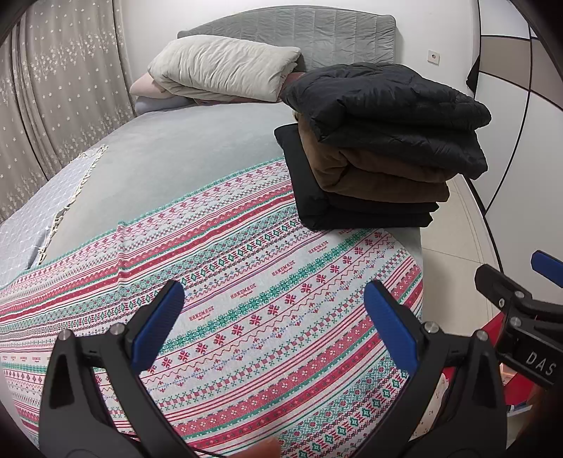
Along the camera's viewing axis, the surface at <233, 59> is 0.909 m out.
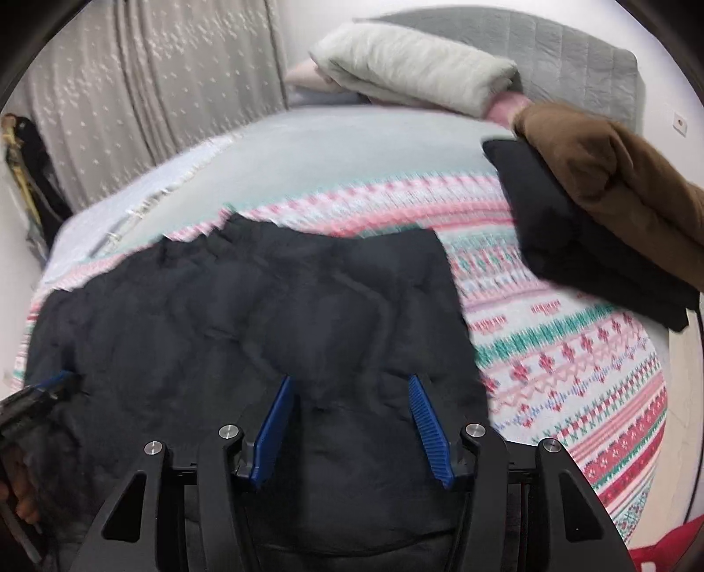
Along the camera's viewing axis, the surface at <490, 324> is 0.192 m out.
